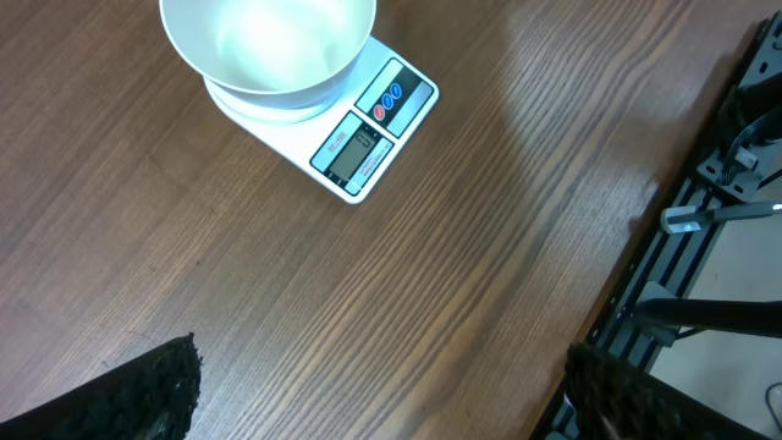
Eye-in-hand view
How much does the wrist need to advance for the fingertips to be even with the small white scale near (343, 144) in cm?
30.1 cm.
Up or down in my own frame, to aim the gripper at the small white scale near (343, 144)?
Down.
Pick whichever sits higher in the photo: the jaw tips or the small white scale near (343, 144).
The small white scale near (343, 144).
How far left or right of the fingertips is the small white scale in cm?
4.6 cm to the left.
